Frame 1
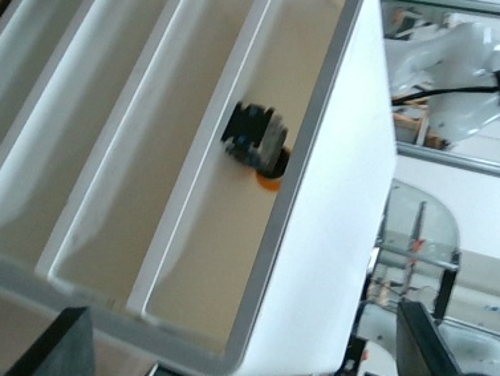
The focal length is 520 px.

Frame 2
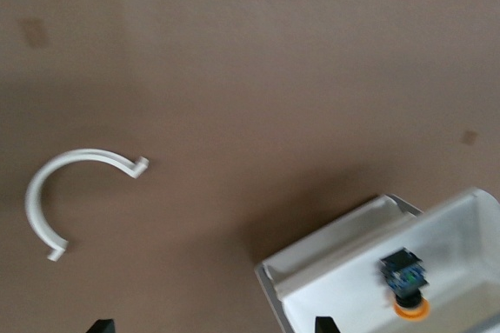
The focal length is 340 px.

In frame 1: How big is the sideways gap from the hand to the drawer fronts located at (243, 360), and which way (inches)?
Roughly 0.3 inches left.
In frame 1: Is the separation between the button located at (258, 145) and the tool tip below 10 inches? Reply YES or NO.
YES.
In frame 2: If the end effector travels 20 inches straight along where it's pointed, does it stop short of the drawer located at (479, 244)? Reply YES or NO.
NO.
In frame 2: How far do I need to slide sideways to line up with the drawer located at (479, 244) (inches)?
12.0 inches right to line up with the drawer located at (479, 244).
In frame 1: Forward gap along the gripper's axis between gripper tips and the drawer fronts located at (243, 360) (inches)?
3.3 inches in the pointing direction.
